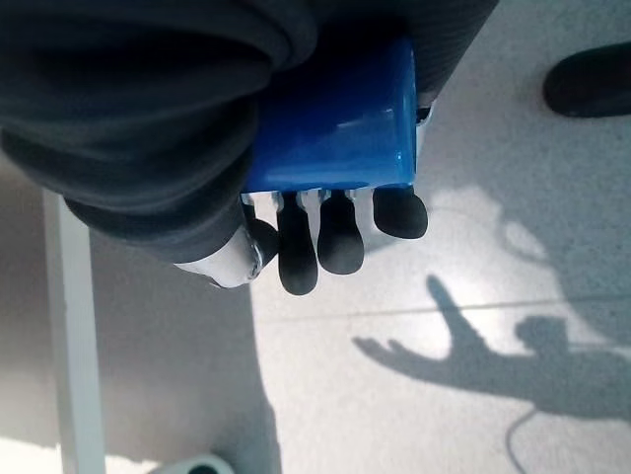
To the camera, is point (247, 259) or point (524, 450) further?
point (524, 450)

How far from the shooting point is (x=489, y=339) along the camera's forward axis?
0.312 meters

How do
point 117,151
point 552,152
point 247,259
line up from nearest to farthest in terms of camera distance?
1. point 117,151
2. point 247,259
3. point 552,152

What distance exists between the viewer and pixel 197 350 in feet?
1.409

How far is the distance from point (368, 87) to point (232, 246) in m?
0.053

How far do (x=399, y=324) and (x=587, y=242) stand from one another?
185 millimetres

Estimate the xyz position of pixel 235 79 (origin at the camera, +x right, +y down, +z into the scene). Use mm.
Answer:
(-10, -27, 48)

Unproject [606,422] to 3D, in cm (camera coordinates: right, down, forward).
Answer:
(27.8, 15.4, 28.0)

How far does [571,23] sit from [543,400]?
35.5cm

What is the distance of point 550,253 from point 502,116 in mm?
140

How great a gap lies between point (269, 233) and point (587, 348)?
0.333 m

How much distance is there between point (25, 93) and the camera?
0.033 meters

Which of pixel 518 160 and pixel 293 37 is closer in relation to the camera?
pixel 293 37

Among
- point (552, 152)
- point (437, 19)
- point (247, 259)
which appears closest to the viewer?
point (437, 19)

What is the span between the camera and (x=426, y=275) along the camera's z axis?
0.331m

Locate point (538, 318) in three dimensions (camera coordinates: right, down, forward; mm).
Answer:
(227, 62, 299)

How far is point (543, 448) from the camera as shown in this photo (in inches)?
11.65

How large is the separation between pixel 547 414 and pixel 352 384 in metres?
0.185

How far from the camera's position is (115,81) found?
0.121 ft

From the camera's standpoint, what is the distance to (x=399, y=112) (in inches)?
2.76

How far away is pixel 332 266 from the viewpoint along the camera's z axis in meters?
0.110

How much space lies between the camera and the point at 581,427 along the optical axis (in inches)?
11.27

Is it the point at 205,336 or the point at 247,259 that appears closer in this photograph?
the point at 247,259
